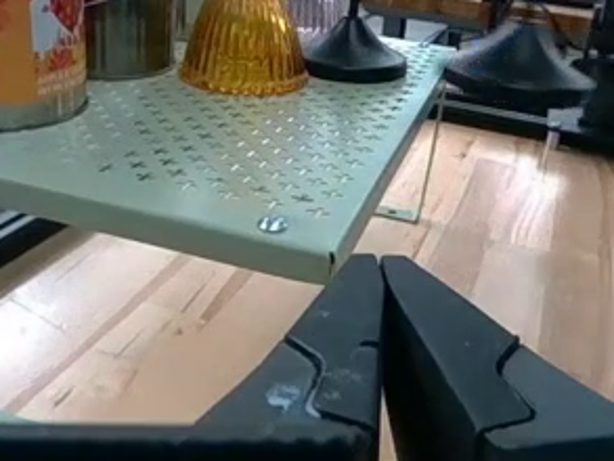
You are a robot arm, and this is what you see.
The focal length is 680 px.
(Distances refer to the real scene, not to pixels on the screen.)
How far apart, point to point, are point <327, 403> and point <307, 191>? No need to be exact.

173 millimetres

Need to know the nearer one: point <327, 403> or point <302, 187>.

point <327, 403>

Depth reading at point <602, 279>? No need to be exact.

464 millimetres

